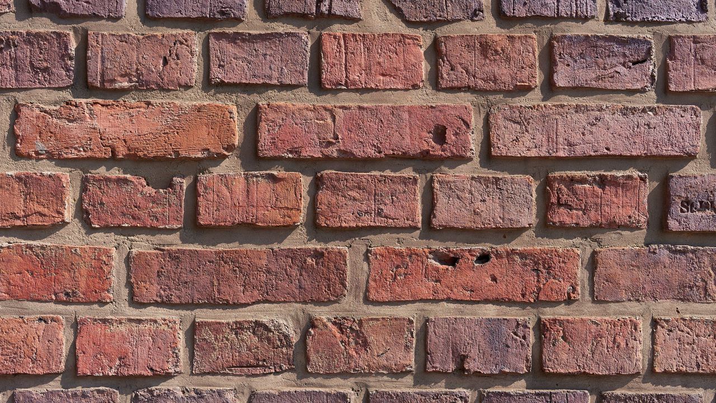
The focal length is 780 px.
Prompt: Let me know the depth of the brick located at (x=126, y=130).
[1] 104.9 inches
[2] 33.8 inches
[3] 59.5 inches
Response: [2] 33.8 inches

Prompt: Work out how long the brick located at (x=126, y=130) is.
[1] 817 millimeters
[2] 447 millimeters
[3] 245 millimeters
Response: [3] 245 millimeters

